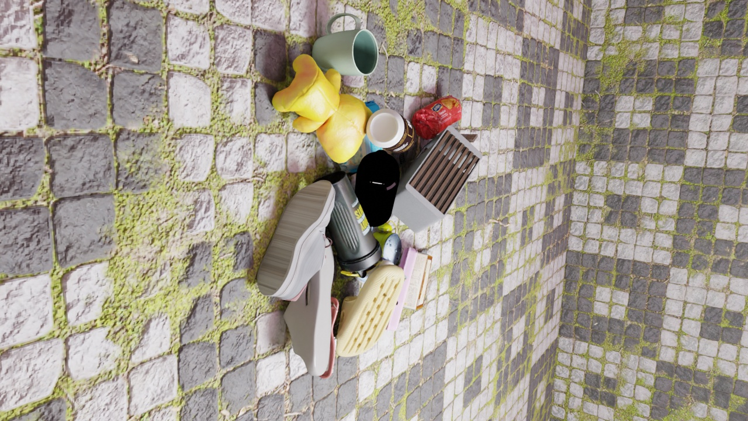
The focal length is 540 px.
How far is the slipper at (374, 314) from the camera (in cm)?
117.0
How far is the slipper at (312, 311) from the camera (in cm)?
104.2
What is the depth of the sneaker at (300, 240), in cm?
99.0
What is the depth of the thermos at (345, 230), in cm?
108.6
